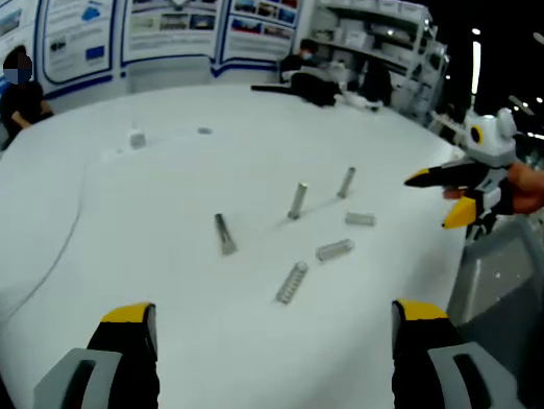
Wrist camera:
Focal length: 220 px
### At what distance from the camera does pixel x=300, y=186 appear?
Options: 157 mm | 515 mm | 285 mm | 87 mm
285 mm

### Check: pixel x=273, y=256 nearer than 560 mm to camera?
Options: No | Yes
Yes

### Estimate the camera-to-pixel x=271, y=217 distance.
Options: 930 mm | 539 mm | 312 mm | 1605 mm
312 mm

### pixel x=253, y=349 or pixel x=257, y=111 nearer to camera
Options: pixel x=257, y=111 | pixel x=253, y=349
pixel x=253, y=349

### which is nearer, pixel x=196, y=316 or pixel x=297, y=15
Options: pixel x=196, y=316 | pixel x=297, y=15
pixel x=196, y=316

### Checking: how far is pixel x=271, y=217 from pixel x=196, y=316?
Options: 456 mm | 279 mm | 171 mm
171 mm

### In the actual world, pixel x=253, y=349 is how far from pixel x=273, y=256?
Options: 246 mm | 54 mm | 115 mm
115 mm

